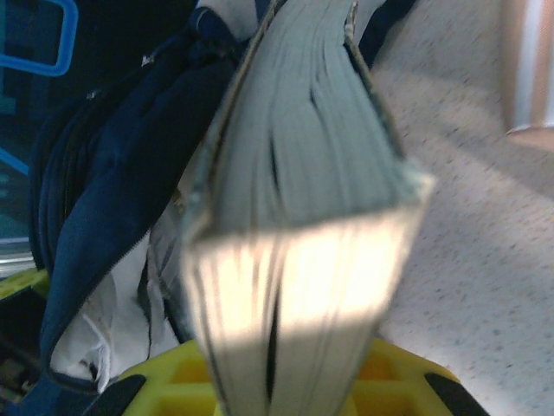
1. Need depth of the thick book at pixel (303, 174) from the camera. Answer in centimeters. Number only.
6.0
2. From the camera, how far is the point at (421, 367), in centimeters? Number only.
6.4
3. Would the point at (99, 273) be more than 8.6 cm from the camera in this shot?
yes
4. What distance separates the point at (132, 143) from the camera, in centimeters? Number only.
20.3
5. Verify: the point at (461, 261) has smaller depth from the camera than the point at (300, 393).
no
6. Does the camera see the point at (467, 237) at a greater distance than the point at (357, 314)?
yes
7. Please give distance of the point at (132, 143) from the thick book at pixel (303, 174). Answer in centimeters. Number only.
17.3
